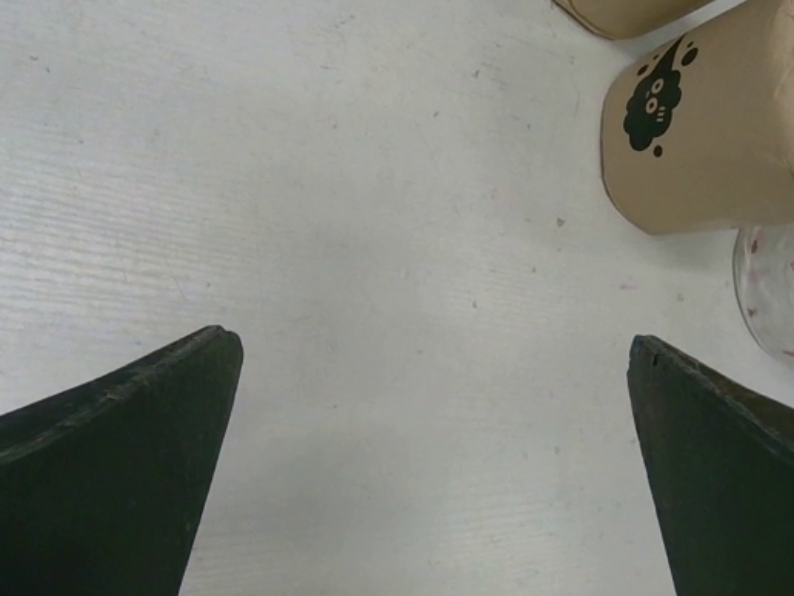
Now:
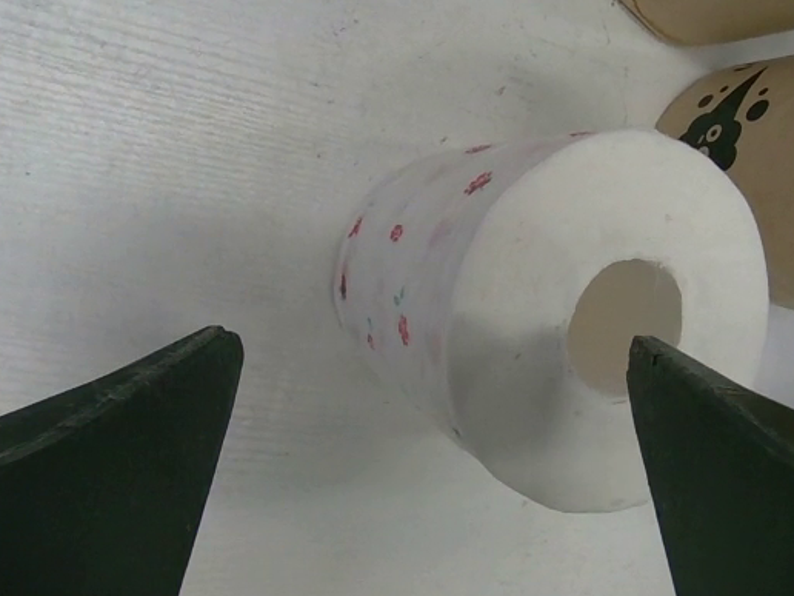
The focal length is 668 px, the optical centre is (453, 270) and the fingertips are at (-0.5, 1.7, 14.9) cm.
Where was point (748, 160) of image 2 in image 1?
[692, 93]
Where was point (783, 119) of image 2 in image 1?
[712, 54]
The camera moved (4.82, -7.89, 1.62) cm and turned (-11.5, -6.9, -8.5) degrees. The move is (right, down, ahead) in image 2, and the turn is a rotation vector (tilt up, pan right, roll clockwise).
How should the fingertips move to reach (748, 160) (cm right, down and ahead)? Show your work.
Same point in image 1: (692, 93)
Lens distortion: small
Corrected for the turn = (692, 93) rotated by (11.5, 6.9, 8.5) degrees = (848, -25)
Disparity in y = -25 − 160 = -185 px
Pixels from centre = -25 − 270 = -295 px
Depth = (focal length × move down − pixels from centre × move ahead) / disparity = (668 × (-7.89) − (-295) × 1.62) / (-185) = (-5270.52 − (-477.9)) / (-185) = -4792.62 / (-185) = 25.9 cm
Right of the camera = (x − centre x) × depth / focal length = (748 − 453) × 25.9 / 668 = 11.4 cm
Down from the camera = (y − centre y) × depth / focal length = (160 − 270) × 25.9 / 668 = -4.3 cm
From the fingertips = (right, down, depth) − fingertips = (11.4, -4.3, 25.9) − (-0.5, 1.7, 14.9) = (11.9, -6.0, 11.0) cm
Between the fingers? no
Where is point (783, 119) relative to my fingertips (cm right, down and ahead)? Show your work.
Same point in image 1: (712, 54)
Lens distortion: small
Corrected for the turn = (712, 54) rotated by (11.5, 6.9, 8.5) degrees = (884, -71)
Disparity in y = -71 − 119 = -190 px
Pixels from centre = -71 − 270 = -341 px
Depth = (focal length × move down − pixels from centre × move ahead) / disparity = (668 × (-7.89) − (-341) × 1.62) / (-190) = (-5270.52 − (-552.42)) / (-190) = -4718.1 / (-190) = 24.8 cm
Right of the camera ≈ 12.4 cm
Down from the camera ≈ -5.7 cm
From the fingertips = (right, down, depth) − fingertips = (12.4, -5.7, 24.8) − (-0.5, 1.7, 14.9) = (12.9, -7.4, 9.9) cm
Between the fingers? no
